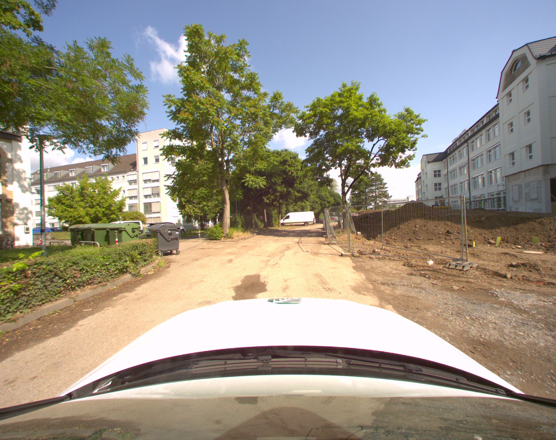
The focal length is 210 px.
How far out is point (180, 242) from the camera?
389 inches

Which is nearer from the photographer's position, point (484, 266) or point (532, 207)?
point (484, 266)

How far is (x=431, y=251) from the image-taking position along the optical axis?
323 inches

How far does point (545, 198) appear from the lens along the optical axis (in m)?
22.2

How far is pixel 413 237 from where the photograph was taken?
1085 cm

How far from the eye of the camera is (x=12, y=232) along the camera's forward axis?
14.5 metres

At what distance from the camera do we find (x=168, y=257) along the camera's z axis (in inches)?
337

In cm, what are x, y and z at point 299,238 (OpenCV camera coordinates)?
(123, 140, 1493)

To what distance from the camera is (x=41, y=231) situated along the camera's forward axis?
1553 centimetres

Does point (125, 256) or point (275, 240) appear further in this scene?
point (275, 240)

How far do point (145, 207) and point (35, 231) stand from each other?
99.8 ft

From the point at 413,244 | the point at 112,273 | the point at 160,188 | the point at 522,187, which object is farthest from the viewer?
the point at 160,188

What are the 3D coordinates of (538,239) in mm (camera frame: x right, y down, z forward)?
(10285, 807, 8339)

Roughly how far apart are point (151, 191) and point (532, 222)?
5100 cm

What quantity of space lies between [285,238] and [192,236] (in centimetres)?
979

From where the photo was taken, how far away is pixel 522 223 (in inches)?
369

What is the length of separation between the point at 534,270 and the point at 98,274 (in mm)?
10151

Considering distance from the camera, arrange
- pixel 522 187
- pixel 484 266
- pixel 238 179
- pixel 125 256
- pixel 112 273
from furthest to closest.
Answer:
pixel 522 187 → pixel 238 179 → pixel 484 266 → pixel 125 256 → pixel 112 273

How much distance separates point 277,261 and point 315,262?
1382mm

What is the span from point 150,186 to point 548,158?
59.1m

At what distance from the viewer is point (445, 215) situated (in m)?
11.9

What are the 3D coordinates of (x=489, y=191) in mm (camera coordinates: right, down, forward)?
(38516, -5080, 38673)

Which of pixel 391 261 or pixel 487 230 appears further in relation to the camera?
pixel 487 230
